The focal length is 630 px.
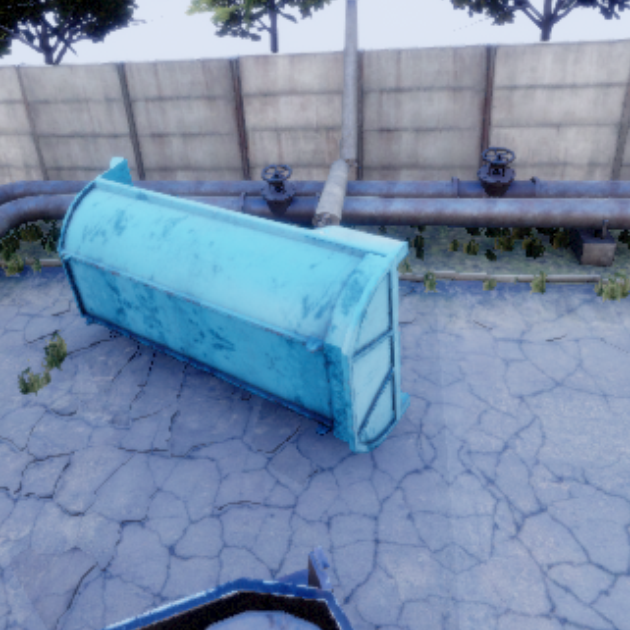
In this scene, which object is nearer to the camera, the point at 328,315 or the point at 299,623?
the point at 299,623

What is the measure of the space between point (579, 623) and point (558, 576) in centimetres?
51

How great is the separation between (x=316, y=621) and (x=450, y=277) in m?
8.95

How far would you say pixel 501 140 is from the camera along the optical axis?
14.6 meters

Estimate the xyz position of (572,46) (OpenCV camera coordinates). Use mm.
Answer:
(5434, -5794, 13225)

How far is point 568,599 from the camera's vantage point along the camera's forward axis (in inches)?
290

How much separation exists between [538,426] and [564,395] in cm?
84

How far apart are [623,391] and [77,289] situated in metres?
8.75

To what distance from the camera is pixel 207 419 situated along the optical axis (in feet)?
31.5

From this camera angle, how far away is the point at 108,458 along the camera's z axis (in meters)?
9.01

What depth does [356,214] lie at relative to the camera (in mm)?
12834

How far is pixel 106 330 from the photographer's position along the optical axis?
1150cm

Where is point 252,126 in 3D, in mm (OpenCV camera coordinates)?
(-1602, -4753, 15087)

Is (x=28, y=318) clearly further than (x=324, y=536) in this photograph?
Yes

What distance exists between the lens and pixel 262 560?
25.4 ft

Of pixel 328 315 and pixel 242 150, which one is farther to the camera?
pixel 242 150

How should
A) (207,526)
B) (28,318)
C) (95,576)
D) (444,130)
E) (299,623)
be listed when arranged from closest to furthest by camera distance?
(299,623)
(95,576)
(207,526)
(28,318)
(444,130)

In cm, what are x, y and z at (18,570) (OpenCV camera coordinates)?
(-354, 296, 765)

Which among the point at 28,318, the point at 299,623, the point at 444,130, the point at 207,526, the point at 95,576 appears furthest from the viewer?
the point at 444,130

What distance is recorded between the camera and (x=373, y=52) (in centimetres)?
1375

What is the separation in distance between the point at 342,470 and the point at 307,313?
2.32 meters

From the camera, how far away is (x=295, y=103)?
14.6 m

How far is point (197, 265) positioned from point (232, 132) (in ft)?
24.7
